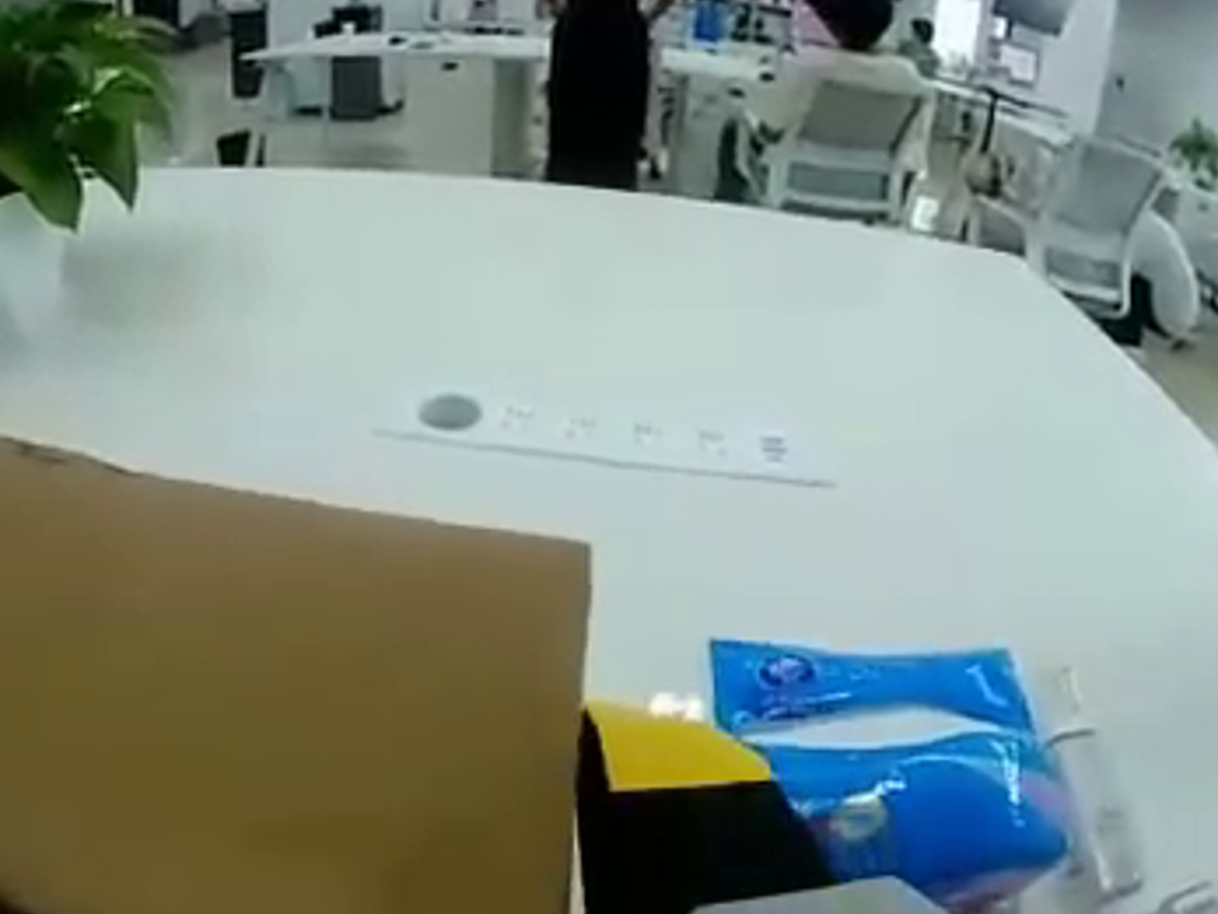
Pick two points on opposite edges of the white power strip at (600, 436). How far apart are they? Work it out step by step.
Actual size ≈ 26.6 cm
Edge pixels: (402, 413), (812, 462)
Size in the image = √((812 - 402)² + (462 - 413)²) = 413 px
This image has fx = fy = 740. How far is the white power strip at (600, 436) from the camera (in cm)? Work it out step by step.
Distance = focal length · actual size / size in the image = 740 · 26.6 / 413 = 47.7 cm
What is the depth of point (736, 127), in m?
2.615
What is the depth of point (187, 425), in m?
0.440
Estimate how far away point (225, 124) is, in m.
4.261
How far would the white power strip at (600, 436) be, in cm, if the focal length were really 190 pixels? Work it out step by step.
Distance = focal length · actual size / size in the image = 190 · 26.6 / 413 = 12.2 cm
